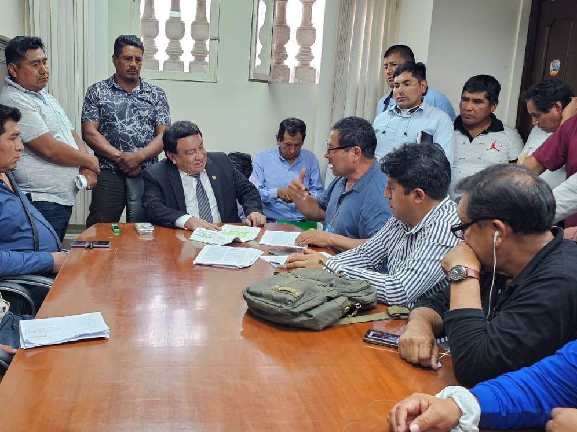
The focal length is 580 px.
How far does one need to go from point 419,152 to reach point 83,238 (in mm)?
1723

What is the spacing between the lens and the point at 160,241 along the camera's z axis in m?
2.96

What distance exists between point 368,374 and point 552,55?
3.93 m

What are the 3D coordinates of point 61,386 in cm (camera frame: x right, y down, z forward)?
(-57, 43, 140)

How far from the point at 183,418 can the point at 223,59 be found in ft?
15.9

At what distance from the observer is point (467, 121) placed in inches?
161

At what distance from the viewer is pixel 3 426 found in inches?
48.1

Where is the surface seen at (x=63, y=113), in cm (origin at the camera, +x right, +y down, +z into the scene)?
(-152, -70, 379)

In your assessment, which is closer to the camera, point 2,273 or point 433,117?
point 2,273

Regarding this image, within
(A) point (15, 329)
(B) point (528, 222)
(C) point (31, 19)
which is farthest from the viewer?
(C) point (31, 19)

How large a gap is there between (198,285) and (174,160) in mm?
1494

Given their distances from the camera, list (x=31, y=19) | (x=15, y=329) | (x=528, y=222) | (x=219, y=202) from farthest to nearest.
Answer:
1. (x=31, y=19)
2. (x=219, y=202)
3. (x=15, y=329)
4. (x=528, y=222)

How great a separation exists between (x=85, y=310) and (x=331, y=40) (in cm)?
400

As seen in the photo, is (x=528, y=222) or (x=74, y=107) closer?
(x=528, y=222)

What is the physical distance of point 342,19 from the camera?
5.27 metres

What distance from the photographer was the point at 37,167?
337 centimetres

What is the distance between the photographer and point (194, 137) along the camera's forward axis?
11.5ft

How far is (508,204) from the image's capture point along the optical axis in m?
1.65

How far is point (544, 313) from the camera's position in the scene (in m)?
1.54

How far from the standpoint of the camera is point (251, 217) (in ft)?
11.5

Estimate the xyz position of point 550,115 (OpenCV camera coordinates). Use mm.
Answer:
(1559, -604, 3722)

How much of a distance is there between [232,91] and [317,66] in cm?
87

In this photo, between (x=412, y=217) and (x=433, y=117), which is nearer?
(x=412, y=217)
